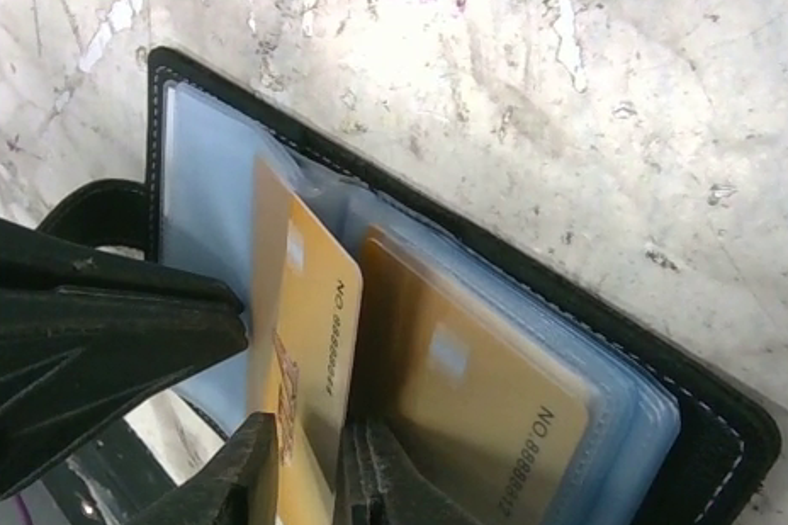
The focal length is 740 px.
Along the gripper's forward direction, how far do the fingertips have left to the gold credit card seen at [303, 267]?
21 millimeters

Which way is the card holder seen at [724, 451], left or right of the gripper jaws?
Right

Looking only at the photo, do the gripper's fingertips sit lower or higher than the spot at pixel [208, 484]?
Higher

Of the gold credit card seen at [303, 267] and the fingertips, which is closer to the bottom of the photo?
The fingertips

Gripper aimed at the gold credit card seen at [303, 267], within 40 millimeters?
Yes

